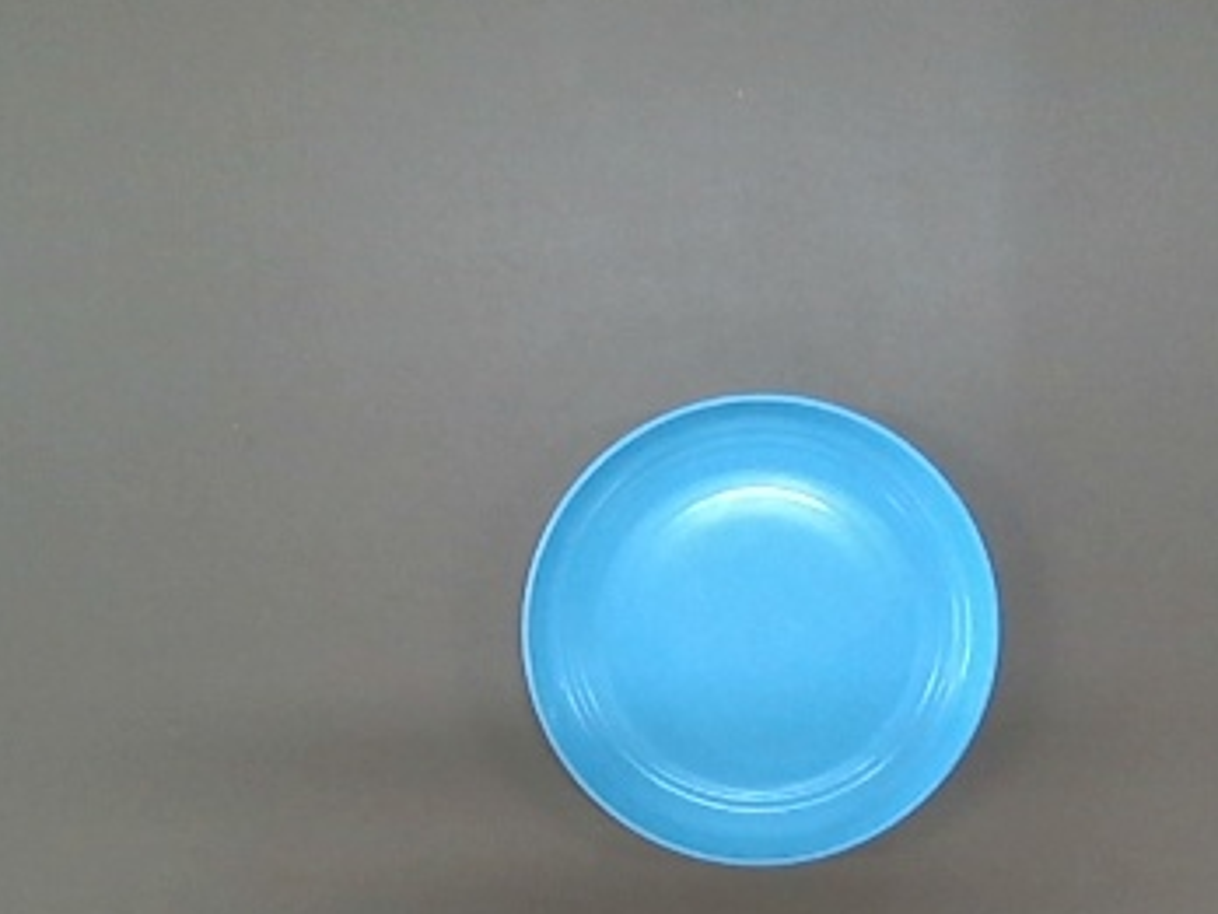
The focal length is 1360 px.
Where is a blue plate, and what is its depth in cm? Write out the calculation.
Pixel: (757, 611)
Edges: (526, 630), (995, 630)
Size in the image = 995 - 526 = 469 px
True size: about 19.4 cm
Depth = focal length * true size / size in the image = 1360 * 19.4 / 469 = 56.3 cm
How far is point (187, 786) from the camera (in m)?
0.59
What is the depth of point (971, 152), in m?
0.56
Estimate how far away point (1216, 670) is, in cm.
58.9
